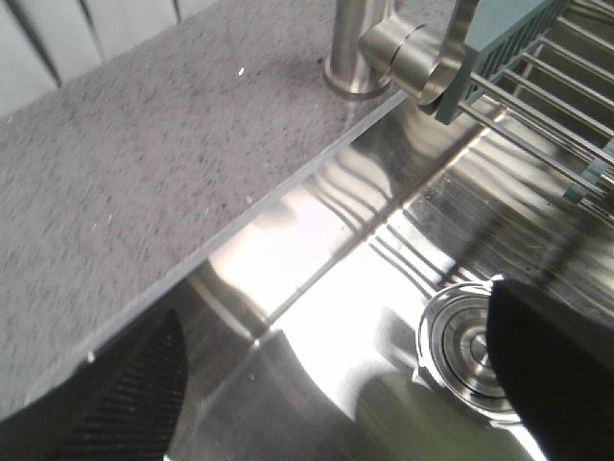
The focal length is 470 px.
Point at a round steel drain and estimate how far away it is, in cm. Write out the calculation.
Position in the image: (453, 351)
Edges: (446, 288), (473, 408)
Apparent size = sqrt((473 - 446)^2 + (408 - 288)^2) = 123 px
Real size: about 11.7 cm
Depth = focal length * real size / apparent size = 470 * 11.7 / 123 = 44.7 cm
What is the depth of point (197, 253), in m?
0.279
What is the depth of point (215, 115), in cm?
33.4
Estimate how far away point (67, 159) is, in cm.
30.6
